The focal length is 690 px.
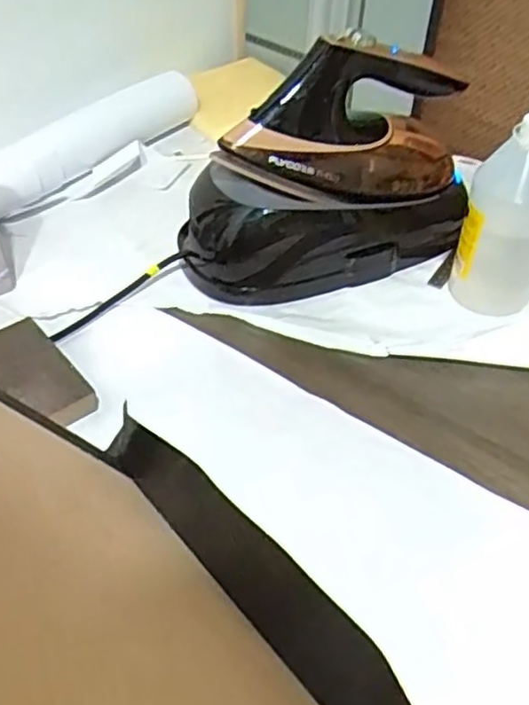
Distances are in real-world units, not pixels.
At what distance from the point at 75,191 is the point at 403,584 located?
0.568m

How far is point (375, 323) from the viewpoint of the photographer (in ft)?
2.035

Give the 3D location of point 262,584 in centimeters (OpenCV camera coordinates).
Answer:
(-0.2, 16.1, 47.2)

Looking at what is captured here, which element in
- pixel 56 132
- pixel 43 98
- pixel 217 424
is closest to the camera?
pixel 217 424

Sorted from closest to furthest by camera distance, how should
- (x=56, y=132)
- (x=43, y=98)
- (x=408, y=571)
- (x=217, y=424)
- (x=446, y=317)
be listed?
(x=408, y=571), (x=217, y=424), (x=446, y=317), (x=56, y=132), (x=43, y=98)

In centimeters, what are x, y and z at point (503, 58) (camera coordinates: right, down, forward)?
(27.5, -33.8, 79.2)

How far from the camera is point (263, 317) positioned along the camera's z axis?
634mm

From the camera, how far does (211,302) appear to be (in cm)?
64.7

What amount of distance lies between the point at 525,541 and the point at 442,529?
55mm

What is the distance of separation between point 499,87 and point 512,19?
0.242ft

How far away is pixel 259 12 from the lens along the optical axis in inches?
39.09

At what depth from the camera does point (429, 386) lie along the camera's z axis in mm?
560

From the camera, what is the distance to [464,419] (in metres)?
0.533

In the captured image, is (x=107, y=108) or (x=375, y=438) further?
(x=107, y=108)

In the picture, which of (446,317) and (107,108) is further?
(107,108)

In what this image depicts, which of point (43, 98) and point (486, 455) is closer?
point (486, 455)

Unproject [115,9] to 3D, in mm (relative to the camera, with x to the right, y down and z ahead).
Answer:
(-174, -402, 810)

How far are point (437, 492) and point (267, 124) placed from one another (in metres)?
0.337

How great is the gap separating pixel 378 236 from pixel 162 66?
1.430ft

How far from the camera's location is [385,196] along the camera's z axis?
638 mm

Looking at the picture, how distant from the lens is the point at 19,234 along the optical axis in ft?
2.418

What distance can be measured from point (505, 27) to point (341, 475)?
0.567 meters

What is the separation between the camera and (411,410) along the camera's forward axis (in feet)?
1.771
